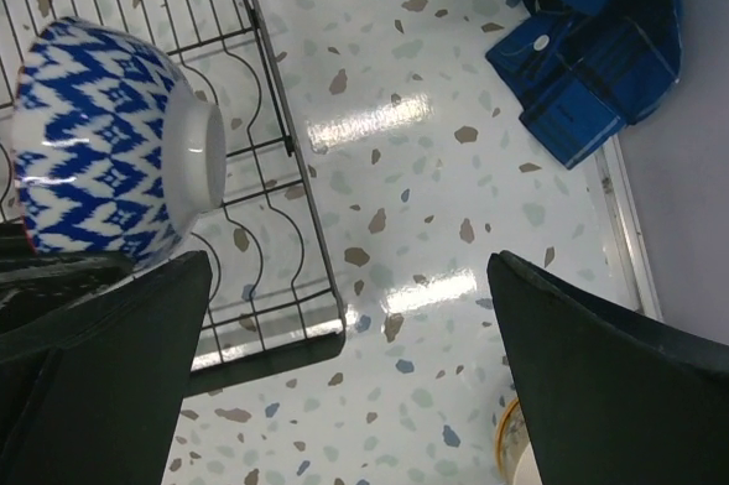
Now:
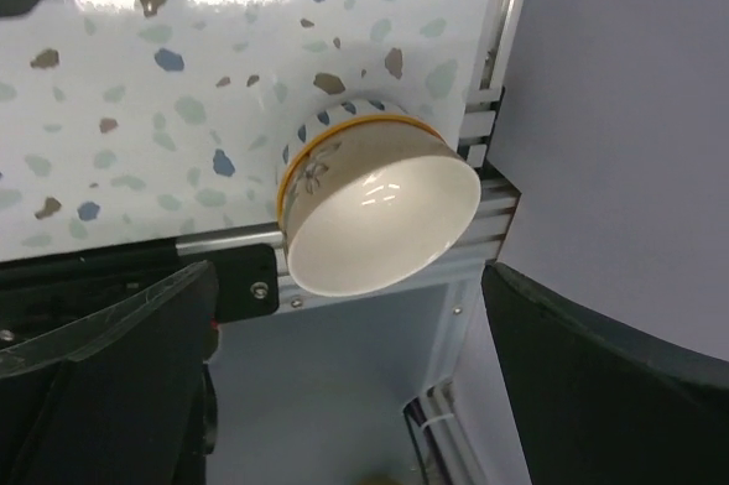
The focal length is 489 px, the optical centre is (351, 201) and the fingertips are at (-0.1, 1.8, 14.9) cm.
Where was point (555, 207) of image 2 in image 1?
out of view
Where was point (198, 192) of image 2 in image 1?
[436, 463]
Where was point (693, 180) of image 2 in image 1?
out of view
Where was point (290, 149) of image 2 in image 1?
[496, 415]
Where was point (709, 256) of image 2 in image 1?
out of view
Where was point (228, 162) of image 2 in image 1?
[454, 435]
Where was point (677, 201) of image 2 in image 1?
out of view
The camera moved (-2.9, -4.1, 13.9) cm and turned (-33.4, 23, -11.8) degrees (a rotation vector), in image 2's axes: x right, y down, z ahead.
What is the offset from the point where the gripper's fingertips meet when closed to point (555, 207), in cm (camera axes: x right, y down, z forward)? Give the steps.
In image 1: out of view, so can't triangulate
Estimated depth ≈ 35.2 cm
Right of the camera = (x − centre x) × depth / focal length = (555 − 351) × 35.2 / 489 = 14.7 cm
Down from the camera = (y − centre y) × depth / focal length = (207 − 201) × 35.2 / 489 = 0.4 cm
Offset = (right, down, depth) − fingertips = (14.7, 0.4, 35.2) − (-0.1, 1.8, 14.9) = (14.8, -1.4, 20.3) cm
If I closed now, would that point be between the fingertips? no
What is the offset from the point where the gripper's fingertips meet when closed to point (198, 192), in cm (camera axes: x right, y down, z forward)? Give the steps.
In image 1: (436, 463)
Lens distortion: too large to triangulate
Estimated depth ≈ 32.0 cm
Right of the camera = (x − centre x) × depth / focal length = (198 − 351) × 32.0 / 489 = -10.0 cm
Down from the camera = (y − centre y) × depth / focal length = (192 − 201) × 32.0 / 489 = -0.6 cm
Offset = (right, down, depth) − fingertips = (-10.0, -0.6, 32.0) − (-0.1, 1.8, 14.9) = (-9.9, -2.4, 17.1) cm
If I closed now, would that point be between the fingertips? no
